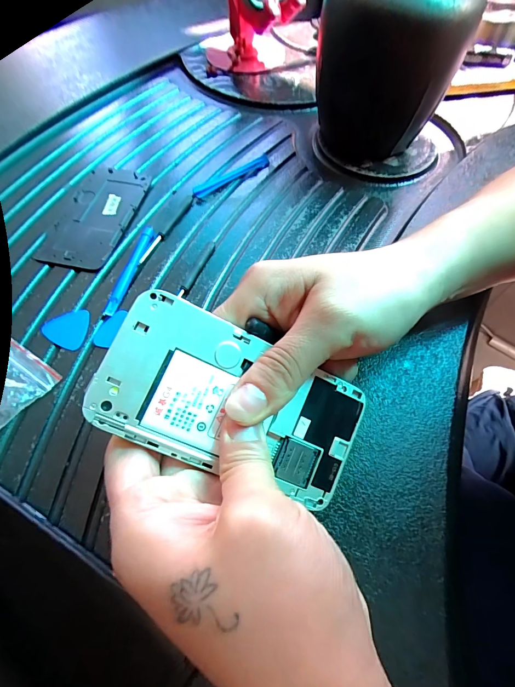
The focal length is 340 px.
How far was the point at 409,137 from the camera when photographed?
0.315 meters

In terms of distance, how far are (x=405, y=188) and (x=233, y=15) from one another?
10.79 inches

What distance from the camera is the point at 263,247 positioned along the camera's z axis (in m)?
0.274

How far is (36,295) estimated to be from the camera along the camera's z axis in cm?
25.2

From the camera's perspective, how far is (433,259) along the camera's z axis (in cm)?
16.2

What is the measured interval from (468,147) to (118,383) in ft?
1.300

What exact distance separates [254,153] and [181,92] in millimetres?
146

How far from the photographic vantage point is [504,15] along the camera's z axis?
1.364 ft

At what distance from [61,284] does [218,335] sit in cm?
17.5

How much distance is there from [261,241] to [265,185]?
0.236 ft

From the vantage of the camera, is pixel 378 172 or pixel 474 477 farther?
pixel 378 172

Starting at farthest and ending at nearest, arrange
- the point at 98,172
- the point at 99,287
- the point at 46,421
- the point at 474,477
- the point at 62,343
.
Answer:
the point at 98,172 → the point at 474,477 → the point at 99,287 → the point at 62,343 → the point at 46,421

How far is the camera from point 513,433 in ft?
1.003

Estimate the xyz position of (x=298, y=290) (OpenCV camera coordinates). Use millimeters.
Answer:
(18, -23, 147)

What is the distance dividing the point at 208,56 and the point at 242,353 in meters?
0.465

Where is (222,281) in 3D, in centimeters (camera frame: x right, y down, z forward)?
(-2.6, -4.7, 25.9)

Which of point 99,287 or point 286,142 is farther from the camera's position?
point 286,142

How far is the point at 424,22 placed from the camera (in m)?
0.240

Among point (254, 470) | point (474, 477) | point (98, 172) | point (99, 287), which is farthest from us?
point (98, 172)

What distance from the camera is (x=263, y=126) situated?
1.193 ft

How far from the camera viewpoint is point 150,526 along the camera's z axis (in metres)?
0.109

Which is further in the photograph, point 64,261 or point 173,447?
point 64,261

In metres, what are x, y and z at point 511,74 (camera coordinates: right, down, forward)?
(0.292, -0.308, 0.391)
